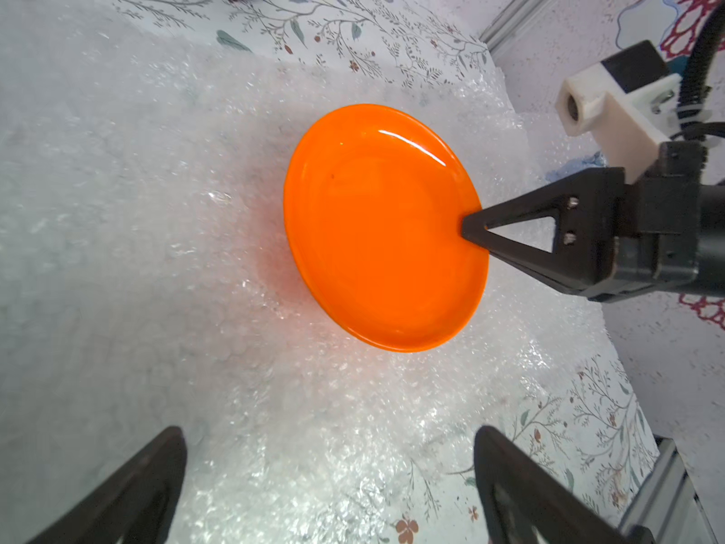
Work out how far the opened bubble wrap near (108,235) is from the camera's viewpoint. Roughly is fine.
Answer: 15 cm
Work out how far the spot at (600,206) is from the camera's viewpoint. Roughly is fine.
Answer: 18 cm
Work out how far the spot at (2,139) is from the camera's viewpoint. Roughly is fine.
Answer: 14 cm
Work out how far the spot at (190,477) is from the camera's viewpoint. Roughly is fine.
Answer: 8 cm
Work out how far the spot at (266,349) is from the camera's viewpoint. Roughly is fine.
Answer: 18 cm
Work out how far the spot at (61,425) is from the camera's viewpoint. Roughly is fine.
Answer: 12 cm
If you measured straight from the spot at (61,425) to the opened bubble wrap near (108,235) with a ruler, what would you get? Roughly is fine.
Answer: 9 cm
